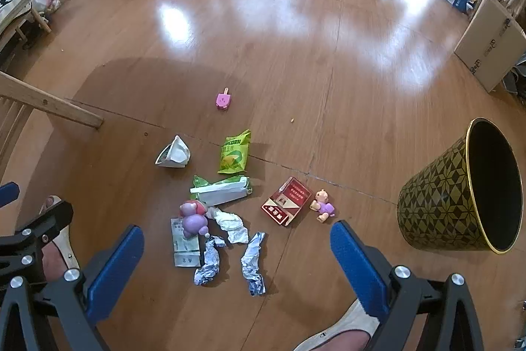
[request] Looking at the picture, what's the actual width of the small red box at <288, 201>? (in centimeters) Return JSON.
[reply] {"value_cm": 6.1}
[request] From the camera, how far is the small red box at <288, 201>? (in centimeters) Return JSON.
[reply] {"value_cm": 45.4}
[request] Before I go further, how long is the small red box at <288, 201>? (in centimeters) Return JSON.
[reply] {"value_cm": 9.3}
